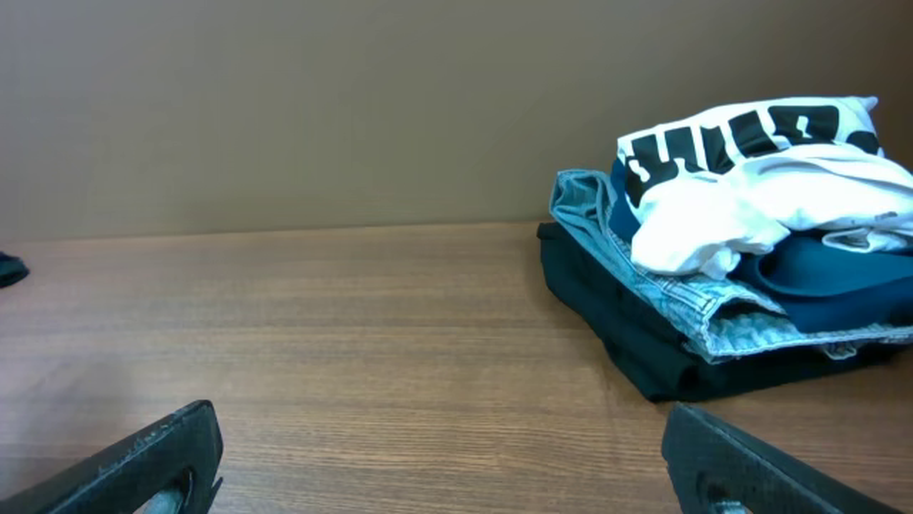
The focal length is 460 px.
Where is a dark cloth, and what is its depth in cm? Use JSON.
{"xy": [842, 290], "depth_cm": 27.7}
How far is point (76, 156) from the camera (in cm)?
62.7
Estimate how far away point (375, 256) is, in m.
0.561
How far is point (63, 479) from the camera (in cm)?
6.2
